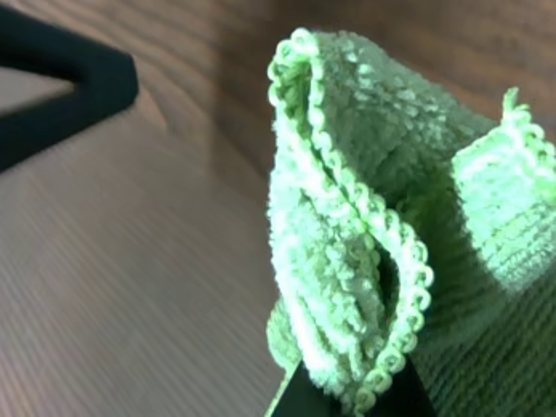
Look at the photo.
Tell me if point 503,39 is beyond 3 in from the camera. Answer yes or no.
yes
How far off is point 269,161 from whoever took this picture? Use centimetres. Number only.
20.9
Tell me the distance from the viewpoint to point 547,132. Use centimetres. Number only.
14.0
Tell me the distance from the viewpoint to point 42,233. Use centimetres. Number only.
31.5
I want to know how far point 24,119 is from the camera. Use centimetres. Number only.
13.9
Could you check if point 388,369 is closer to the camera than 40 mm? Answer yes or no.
no
